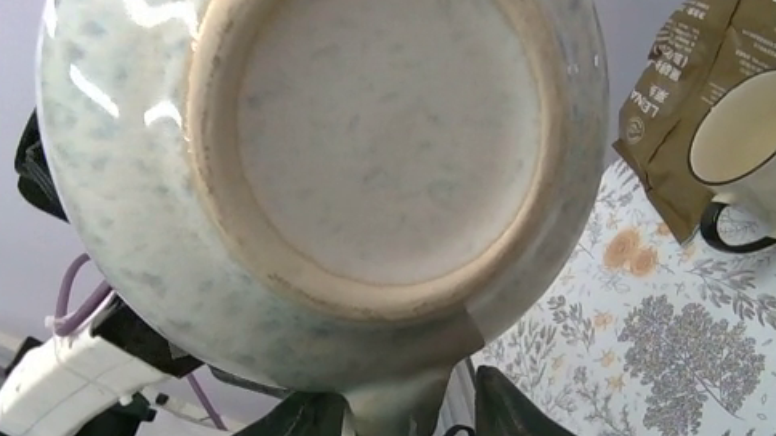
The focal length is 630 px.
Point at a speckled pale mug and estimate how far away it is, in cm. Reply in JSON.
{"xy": [324, 121], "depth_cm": 8.4}
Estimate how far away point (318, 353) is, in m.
0.101
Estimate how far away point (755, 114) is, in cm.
43.2
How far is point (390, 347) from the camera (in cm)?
10.2
